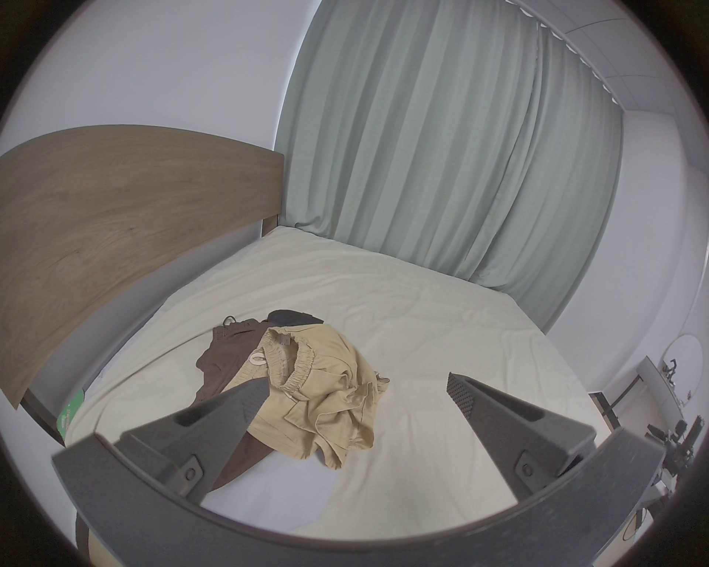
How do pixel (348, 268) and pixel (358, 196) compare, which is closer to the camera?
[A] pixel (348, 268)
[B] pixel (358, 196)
A
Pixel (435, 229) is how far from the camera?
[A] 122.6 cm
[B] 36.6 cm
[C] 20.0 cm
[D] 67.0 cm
A
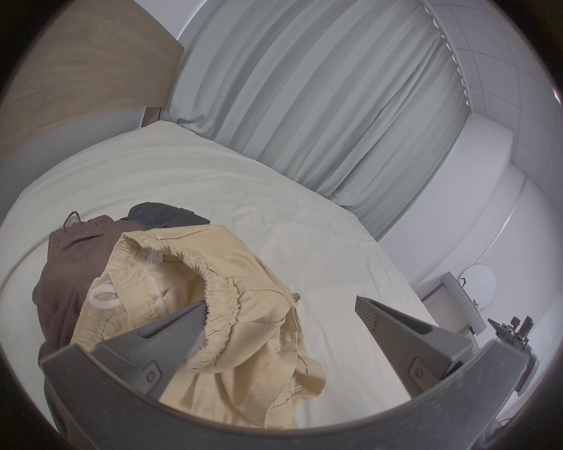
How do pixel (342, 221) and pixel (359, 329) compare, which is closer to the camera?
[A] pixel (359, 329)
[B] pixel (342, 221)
A
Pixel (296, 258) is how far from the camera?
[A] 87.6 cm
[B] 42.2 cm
B
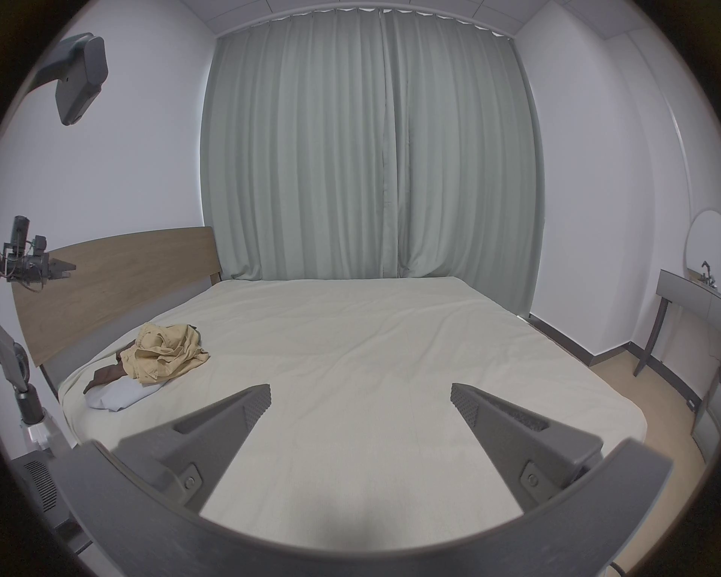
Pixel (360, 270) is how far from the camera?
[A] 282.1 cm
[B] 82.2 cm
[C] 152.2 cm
C
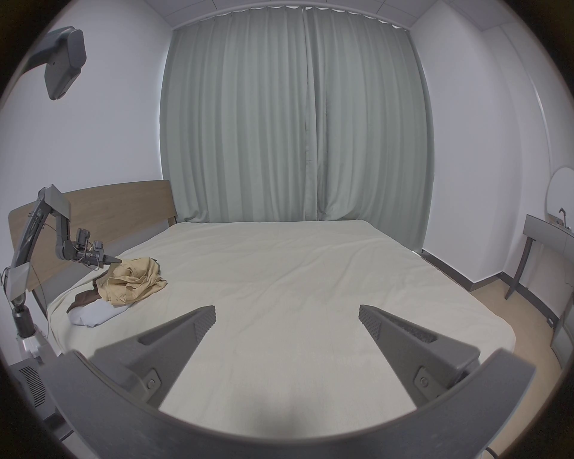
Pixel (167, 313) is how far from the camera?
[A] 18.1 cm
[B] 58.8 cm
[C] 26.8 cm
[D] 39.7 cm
D
